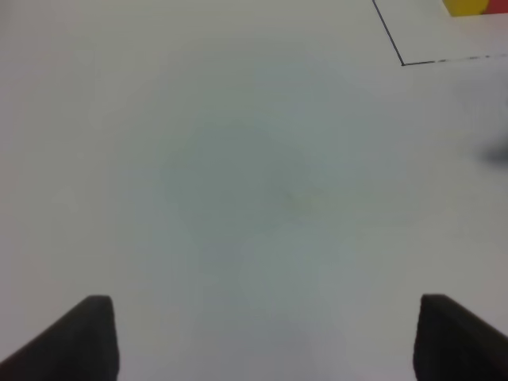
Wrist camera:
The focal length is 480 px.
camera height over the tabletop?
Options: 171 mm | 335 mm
335 mm
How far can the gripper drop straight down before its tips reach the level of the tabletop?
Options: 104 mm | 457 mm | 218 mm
218 mm
